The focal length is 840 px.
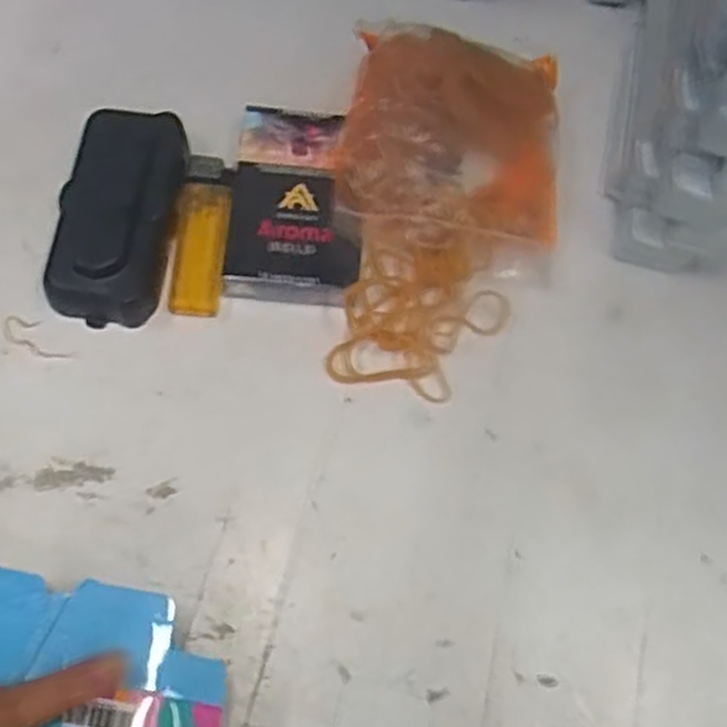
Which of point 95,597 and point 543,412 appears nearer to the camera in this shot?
point 95,597

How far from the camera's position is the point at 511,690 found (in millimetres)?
330

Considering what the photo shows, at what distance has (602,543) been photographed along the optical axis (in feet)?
1.18

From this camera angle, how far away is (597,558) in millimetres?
356

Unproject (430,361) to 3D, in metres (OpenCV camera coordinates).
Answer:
(0.030, -0.001, 0.380)

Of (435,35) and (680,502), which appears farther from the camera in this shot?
(435,35)

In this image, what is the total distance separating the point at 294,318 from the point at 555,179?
0.475 feet

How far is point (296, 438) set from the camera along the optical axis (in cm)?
36.2

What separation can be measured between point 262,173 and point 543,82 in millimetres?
146

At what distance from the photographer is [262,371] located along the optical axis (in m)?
0.37

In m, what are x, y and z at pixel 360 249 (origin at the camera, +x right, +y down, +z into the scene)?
(-0.002, -0.051, 0.377)

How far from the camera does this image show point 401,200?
0.38 metres

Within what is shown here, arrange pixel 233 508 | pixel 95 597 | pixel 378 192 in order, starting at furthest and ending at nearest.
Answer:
1. pixel 378 192
2. pixel 233 508
3. pixel 95 597

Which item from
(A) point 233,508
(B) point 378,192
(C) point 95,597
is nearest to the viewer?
(C) point 95,597

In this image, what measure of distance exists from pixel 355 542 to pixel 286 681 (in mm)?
61

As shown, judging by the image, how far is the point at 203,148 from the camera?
1.326 ft

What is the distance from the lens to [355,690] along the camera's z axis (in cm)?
32.3

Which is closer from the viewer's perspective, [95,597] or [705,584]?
[95,597]

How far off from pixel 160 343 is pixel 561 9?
29.2 centimetres

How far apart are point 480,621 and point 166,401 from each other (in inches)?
6.32

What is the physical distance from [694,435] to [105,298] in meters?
0.27

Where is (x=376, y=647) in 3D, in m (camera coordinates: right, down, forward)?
(0.005, 0.112, 0.331)

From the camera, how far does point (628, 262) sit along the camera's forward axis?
0.41m
